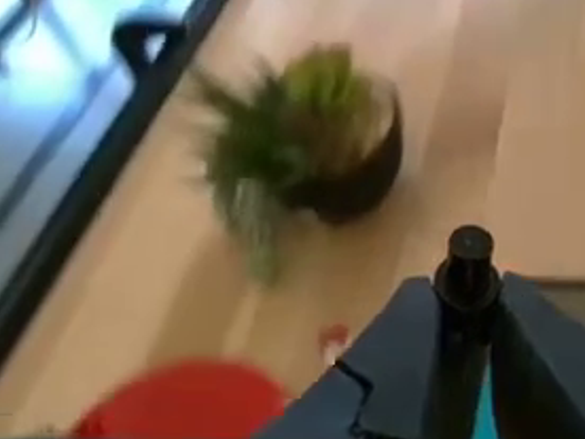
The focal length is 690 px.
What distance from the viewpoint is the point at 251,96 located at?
384mm

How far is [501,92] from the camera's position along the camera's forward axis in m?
0.470

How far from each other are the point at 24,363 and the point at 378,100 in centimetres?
27.7

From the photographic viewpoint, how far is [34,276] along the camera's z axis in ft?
1.622

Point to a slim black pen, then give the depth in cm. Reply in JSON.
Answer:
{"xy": [465, 276], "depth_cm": 9.6}

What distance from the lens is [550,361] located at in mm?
72

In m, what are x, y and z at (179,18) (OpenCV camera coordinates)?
(-0.101, -0.183, 0.635)

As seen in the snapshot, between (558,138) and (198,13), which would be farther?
(198,13)

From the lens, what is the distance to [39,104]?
98.25 inches

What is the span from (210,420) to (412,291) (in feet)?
0.910

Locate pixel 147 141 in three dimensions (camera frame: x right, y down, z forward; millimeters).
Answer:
(-115, -64, 575)

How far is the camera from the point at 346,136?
394 millimetres

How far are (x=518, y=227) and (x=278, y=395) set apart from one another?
0.167 m

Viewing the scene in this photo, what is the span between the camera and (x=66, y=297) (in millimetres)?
488

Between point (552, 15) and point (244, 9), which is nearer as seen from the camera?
point (552, 15)

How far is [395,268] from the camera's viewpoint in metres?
0.406

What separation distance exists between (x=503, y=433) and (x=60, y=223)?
18.59 inches

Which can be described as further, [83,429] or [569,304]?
[83,429]
